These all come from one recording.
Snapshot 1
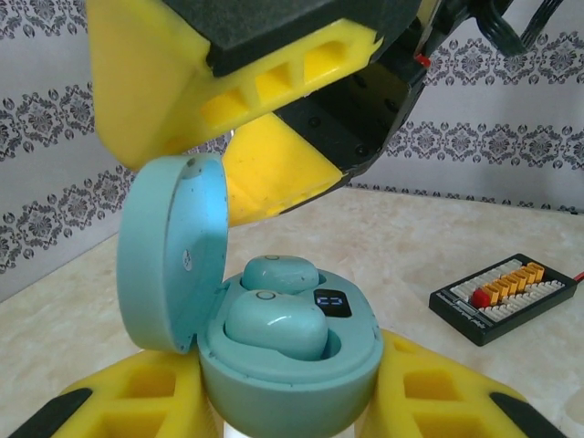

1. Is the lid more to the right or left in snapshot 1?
left
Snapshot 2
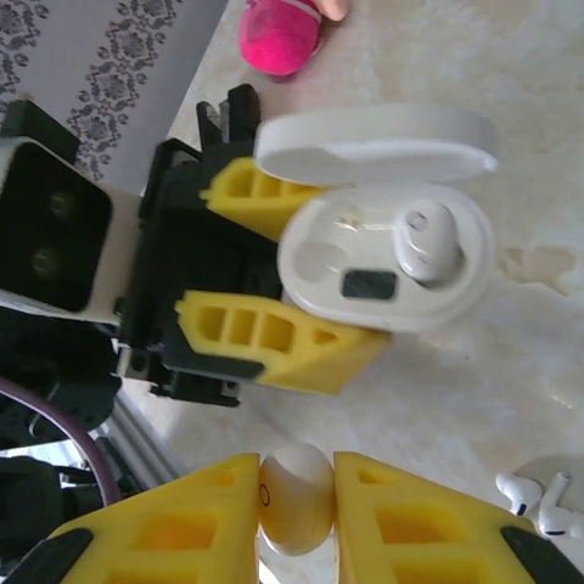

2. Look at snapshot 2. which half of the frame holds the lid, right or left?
right
